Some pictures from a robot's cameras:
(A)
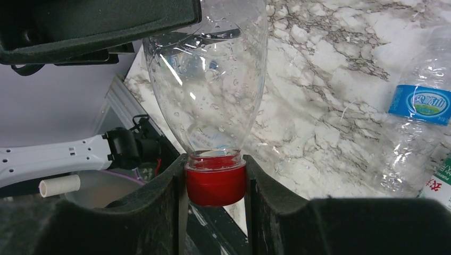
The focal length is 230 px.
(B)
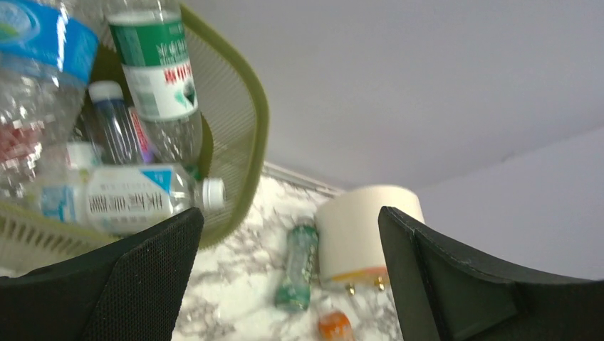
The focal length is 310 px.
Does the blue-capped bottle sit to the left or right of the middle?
Left
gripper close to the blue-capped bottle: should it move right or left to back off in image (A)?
Left
